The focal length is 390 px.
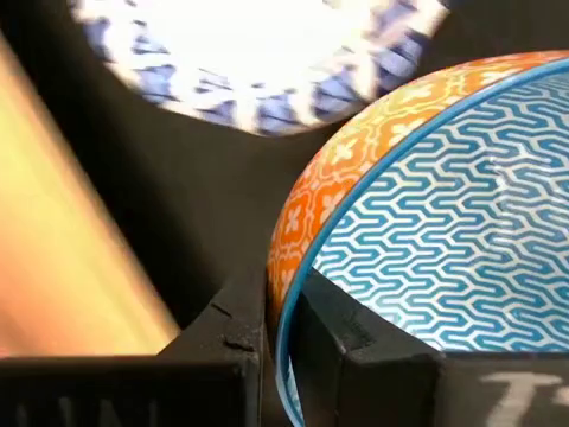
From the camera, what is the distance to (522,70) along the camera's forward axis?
0.262 feet

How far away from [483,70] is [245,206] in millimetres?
158

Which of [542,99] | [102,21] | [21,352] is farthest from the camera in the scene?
[21,352]

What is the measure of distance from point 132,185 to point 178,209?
0.111 feet

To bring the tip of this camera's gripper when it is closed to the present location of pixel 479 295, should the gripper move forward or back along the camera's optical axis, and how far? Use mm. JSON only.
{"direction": "forward", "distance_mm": 29}

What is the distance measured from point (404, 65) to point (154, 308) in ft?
0.550

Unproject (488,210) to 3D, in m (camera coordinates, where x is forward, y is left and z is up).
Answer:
(0.134, -0.067, 0.001)

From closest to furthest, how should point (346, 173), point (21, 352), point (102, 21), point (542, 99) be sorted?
1. point (346, 173)
2. point (542, 99)
3. point (102, 21)
4. point (21, 352)

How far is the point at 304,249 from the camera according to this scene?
0.267 feet

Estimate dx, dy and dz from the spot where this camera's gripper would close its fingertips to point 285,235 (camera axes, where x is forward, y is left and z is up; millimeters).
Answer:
(-17, 0, 13)

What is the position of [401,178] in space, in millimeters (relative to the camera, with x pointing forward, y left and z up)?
(121, -35, 11)

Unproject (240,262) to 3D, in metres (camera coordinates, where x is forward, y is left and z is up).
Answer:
(0.235, 0.028, -0.030)

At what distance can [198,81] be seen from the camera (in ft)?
0.610

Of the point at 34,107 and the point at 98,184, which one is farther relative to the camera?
the point at 98,184

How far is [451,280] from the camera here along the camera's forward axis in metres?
0.137

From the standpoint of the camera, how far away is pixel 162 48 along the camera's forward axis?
18.8cm

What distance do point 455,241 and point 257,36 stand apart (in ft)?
0.469

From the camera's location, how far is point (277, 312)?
0.276ft

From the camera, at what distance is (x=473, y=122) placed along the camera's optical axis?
0.388 ft

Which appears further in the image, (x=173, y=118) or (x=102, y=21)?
(x=173, y=118)

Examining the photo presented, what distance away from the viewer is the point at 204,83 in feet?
0.613

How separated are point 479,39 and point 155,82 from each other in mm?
153

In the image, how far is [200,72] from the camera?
193 millimetres

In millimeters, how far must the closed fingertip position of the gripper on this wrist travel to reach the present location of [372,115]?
49

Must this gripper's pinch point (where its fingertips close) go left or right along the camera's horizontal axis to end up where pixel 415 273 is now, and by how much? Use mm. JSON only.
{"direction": "right", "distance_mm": 44}

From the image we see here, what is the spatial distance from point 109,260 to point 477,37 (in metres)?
0.211

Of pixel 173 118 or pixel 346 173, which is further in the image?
pixel 173 118
